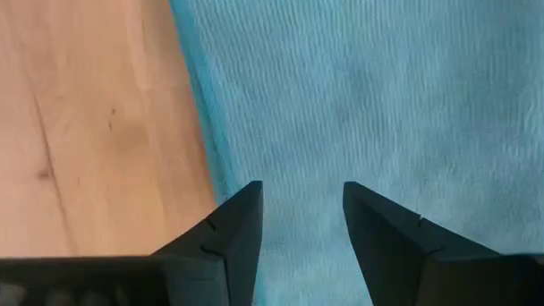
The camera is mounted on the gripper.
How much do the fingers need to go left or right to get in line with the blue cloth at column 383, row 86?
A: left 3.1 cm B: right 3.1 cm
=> B: right 3.1 cm
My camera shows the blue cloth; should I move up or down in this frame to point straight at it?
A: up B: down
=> A: up
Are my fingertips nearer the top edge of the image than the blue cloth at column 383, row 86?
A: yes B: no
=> B: no
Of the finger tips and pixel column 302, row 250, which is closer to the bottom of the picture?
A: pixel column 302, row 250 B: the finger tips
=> A: pixel column 302, row 250
